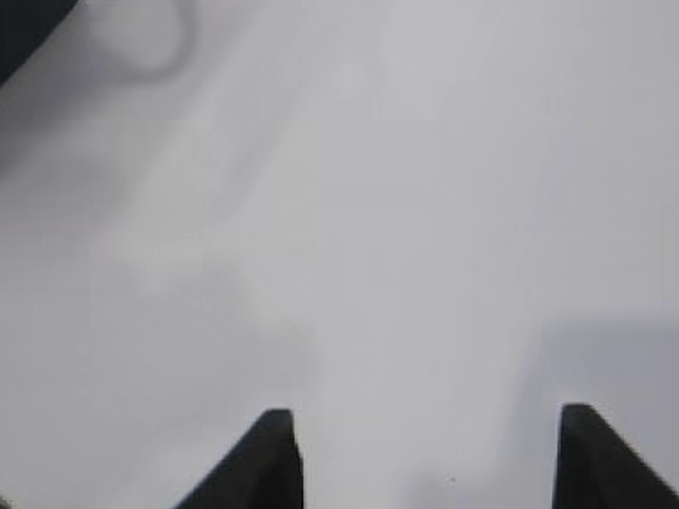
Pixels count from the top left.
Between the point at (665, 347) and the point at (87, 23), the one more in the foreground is the point at (665, 347).
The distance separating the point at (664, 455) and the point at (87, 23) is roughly 40.3 cm.
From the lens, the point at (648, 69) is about 51.7 cm away.
